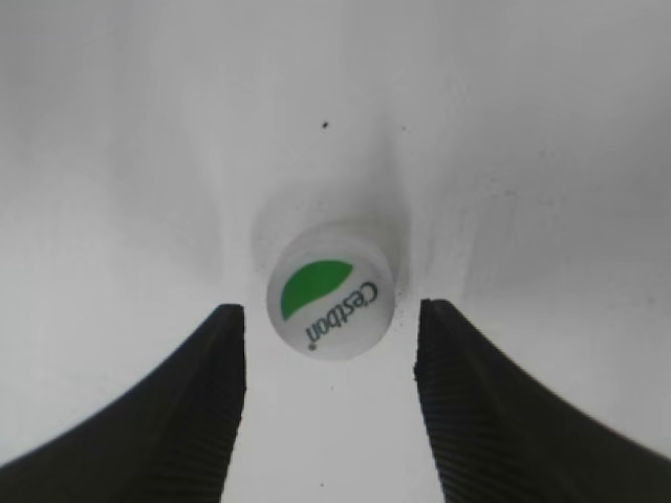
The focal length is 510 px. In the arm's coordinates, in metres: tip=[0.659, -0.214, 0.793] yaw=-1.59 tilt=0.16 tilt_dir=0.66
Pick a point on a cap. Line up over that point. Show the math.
Cap: pixel (330, 299)
Spot straight below the gripper: (338, 309)
Offset right in the picture ≈ 0.000 m
Offset up in the picture ≈ 0.011 m
Picture right, in the arm's axes = (cos(yaw), sin(yaw)) = (cos(-1.59), sin(-1.59)) = (-0.019, -1.000)
Picture up, in the arm's axes = (-sin(yaw), cos(yaw)) = (1.000, -0.019)
Move = offset right × picture right + offset up × picture up = 0.000 × (-0.019, -1.000) + 0.011 × (1.000, -0.019) = (0.011, 0.000) m
New position = tip + move = (0.659, -0.214) + (0.011, 0.000) = (0.670, -0.214) m
Distance to move = √(0.011² + 0.000²) = 0.011 m
Lined up before the move (within 0.02 m)? 0.011 < 0.02, so yes
